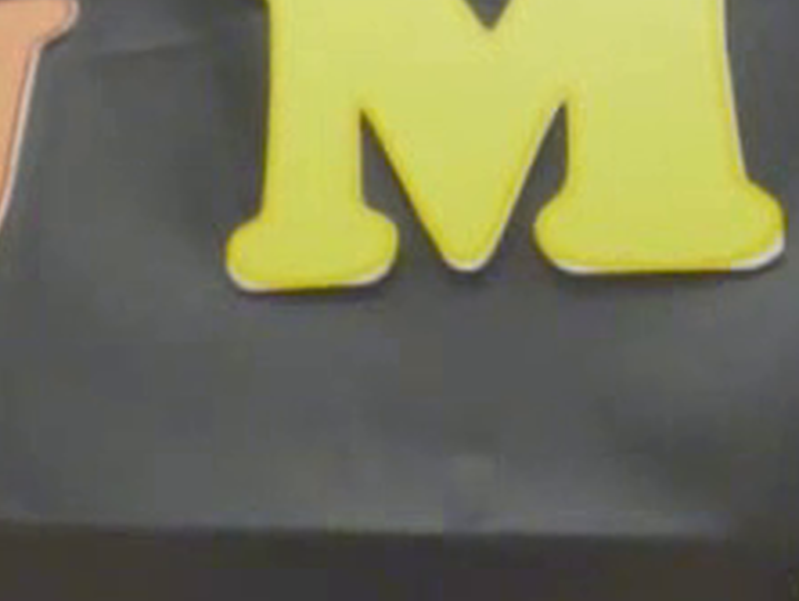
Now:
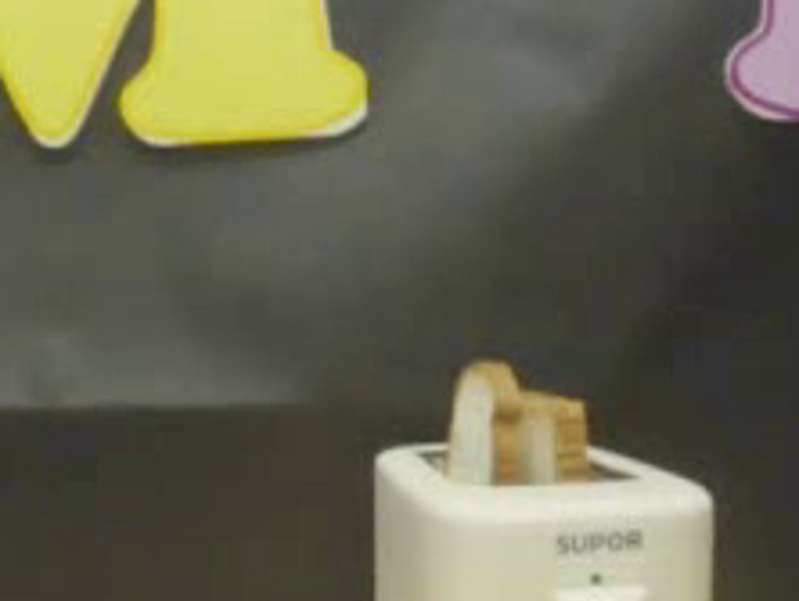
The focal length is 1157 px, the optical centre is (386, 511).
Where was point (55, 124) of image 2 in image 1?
[468, 247]
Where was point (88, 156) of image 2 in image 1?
[500, 280]
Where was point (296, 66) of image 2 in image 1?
[715, 198]
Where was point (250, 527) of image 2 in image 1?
out of view
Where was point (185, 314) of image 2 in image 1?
[612, 440]
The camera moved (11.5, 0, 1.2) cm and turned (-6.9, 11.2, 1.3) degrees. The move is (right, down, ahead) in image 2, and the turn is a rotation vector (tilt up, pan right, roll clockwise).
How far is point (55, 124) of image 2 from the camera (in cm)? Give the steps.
Same point in image 1: (468, 247)
Lens distortion: too large to triangulate
Depth ≈ 64.1 cm
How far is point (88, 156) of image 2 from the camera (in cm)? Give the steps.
Same point in image 1: (500, 280)
Lens distortion: too large to triangulate
Depth ≈ 64.4 cm
